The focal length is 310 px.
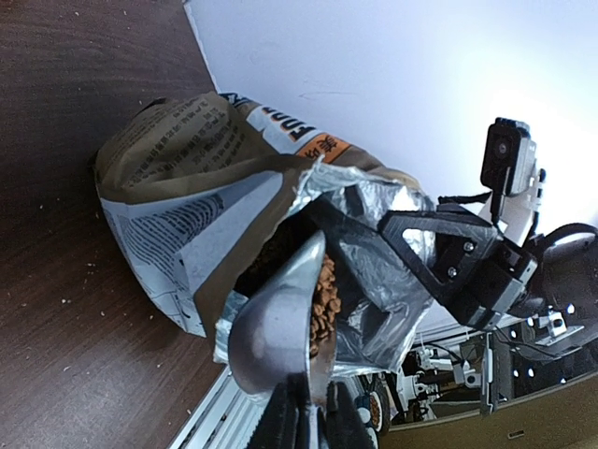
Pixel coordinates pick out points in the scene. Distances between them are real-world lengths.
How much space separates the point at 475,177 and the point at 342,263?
501 mm

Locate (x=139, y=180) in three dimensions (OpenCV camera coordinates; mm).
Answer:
(-125, -40, 209)

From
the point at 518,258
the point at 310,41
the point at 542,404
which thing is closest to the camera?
the point at 518,258

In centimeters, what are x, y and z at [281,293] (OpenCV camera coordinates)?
(-0.9, 2.1, 11.1)

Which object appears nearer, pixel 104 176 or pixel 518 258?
pixel 518 258

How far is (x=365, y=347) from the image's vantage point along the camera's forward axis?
23.4 centimetres

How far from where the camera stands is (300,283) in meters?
0.114

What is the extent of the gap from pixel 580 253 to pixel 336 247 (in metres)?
0.199

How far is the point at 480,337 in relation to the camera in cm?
65.8

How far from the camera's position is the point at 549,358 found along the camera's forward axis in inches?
18.56

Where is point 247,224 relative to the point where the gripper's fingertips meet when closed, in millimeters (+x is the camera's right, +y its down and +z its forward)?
(-31, -57, 61)

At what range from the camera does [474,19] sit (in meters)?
0.481

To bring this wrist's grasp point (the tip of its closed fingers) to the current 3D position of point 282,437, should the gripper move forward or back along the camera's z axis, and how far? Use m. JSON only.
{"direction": "back", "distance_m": 0.031}

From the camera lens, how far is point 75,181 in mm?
265

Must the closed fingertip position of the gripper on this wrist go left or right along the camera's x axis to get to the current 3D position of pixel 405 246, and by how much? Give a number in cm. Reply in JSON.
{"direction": "right", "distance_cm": 6.0}

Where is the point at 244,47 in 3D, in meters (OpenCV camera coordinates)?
(-0.143, -0.423, 0.620)

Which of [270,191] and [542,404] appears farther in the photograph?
[542,404]

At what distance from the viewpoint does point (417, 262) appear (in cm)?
19.4

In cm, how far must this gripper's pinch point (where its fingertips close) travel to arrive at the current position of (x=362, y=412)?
71.4

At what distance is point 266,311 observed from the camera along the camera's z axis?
0.349ft

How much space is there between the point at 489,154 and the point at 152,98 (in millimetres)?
452

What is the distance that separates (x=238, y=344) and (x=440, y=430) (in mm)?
2977

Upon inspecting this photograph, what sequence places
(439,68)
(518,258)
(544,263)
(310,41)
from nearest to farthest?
(518,258), (544,263), (439,68), (310,41)

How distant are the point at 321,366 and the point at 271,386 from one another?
0.047 metres

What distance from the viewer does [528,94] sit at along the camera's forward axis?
19.67 inches

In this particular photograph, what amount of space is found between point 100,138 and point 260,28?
1.558 feet

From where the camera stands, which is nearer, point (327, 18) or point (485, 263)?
point (485, 263)
